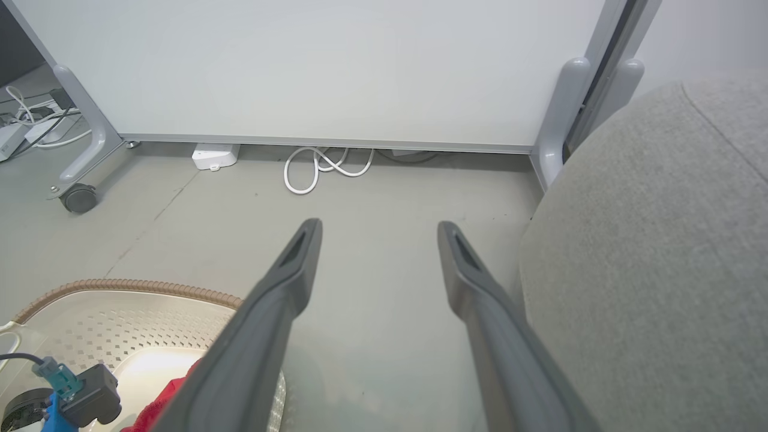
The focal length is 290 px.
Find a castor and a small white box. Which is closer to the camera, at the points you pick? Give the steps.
Castor: pixel (78, 197), depth ≈ 58.7 cm
Small white box: pixel (215, 156), depth ≈ 66.8 cm
Compare the depths: 58.7 < 66.8
Closer to the camera: castor
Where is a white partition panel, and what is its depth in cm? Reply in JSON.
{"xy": [300, 66], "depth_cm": 49.5}
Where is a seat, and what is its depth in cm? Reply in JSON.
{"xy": [660, 252], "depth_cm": 14.5}
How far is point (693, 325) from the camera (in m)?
0.12
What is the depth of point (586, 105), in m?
0.48
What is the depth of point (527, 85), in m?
0.47
